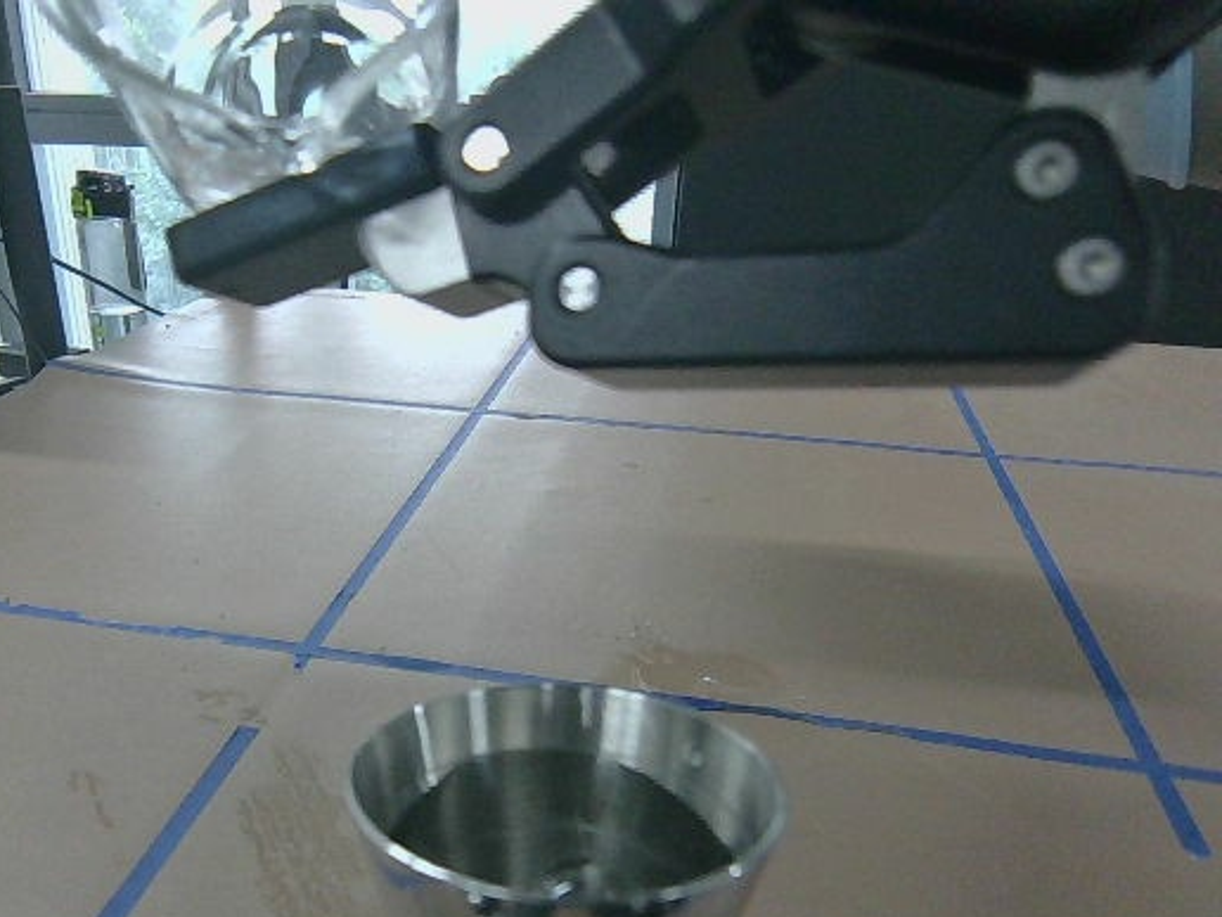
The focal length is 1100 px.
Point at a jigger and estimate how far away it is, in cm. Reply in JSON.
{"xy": [571, 839], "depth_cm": 16.3}
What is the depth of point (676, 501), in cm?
74.9
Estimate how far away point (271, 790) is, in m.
0.465
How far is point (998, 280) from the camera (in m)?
0.113
